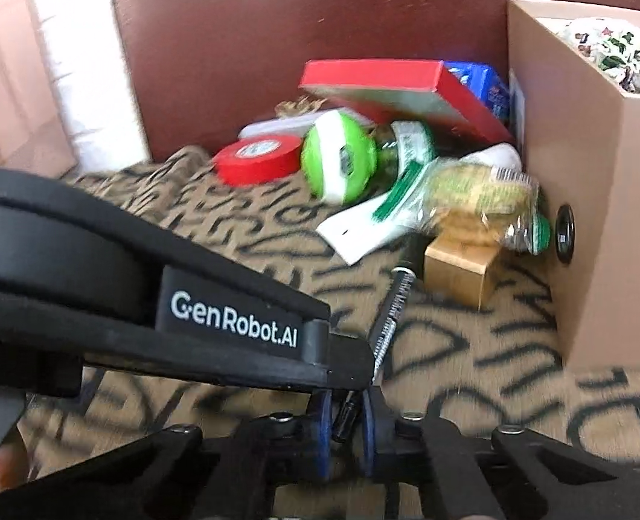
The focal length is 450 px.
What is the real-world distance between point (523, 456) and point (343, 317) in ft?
0.457

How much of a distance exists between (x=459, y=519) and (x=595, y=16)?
1.237ft

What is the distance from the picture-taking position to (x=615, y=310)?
0.140 metres

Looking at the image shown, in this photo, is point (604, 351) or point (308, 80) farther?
point (308, 80)

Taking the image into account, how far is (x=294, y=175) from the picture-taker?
0.349m

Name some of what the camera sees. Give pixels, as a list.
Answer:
- pen [393, 313]

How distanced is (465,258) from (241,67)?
0.297 m

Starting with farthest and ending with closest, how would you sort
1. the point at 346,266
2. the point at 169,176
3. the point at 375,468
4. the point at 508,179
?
the point at 169,176, the point at 346,266, the point at 508,179, the point at 375,468

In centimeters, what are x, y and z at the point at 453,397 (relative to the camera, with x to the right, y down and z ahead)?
(5.1, 5.2, 16.2)

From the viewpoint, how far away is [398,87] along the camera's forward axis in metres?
0.233

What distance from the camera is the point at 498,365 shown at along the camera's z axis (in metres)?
0.171

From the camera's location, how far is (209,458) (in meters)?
0.083

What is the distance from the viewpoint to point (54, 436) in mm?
170

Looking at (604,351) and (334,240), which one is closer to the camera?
(604,351)

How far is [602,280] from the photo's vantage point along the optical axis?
0.135 m

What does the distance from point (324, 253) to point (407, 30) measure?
0.219 m

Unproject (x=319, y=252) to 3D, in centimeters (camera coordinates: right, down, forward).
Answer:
(-0.1, -0.4, 25.4)

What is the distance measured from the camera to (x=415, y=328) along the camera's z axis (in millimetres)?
196
